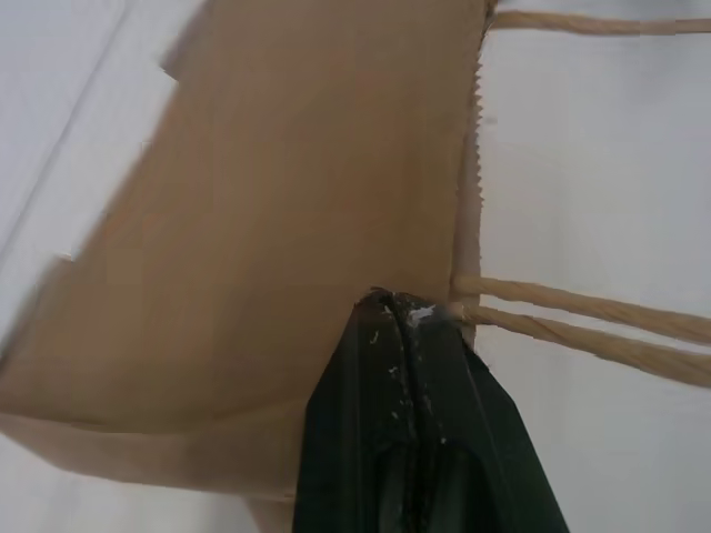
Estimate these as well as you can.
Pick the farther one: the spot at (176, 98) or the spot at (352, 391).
the spot at (176, 98)
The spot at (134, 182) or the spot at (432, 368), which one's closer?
the spot at (432, 368)
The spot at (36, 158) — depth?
0.228 metres
